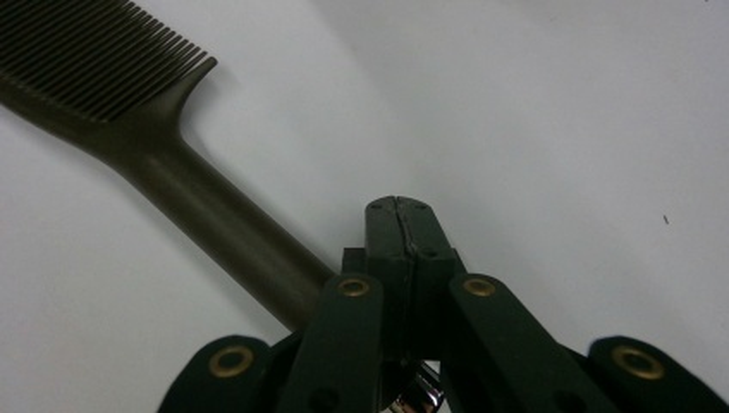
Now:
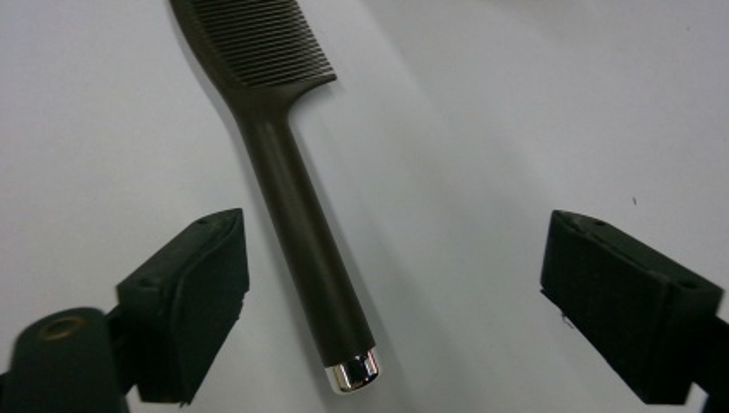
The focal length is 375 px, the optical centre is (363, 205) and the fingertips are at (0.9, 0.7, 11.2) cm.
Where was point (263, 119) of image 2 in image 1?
[144, 153]
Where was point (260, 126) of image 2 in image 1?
[145, 163]
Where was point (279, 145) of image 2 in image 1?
[187, 175]
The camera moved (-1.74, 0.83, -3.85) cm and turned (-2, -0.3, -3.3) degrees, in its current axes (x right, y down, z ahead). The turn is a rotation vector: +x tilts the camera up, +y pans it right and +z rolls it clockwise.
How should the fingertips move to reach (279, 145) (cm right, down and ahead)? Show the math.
Match in image 1: (187, 175)
Lens distortion: small
Corrected for the turn = (187, 175) rotated by (2, 0.3, 3.3) degrees = (191, 152)
Shift in x = 191 − 279 = -88 px
Pixels from centre = 191 − 363 = -172 px
Depth = (focal length × move right − pixels from centre × move ahead) ÷ shift = (375 × (-1.74) − (-172) × (-3.85)) ÷ (-88) = (-652.5 − 662.2) ÷ (-88) = -1314.7 ÷ (-88) = 14.9 cm
Right of the camera = (x − centre x) × depth ÷ focal length = (279 − 363) × 14.9 ÷ 375 = -3.3 cm
Down from the camera = (y − centre y) × depth ÷ focal length = (145 − 205) × 14.9 ÷ 375 = -2.4 cm
From the fingertips = (right, down, depth) − fingertips = (-3.3, -2.4, 14.9) − (0.9, 0.7, 11.2) = (-4.2, -3.1, 3.7) cm
Between the fingers? no
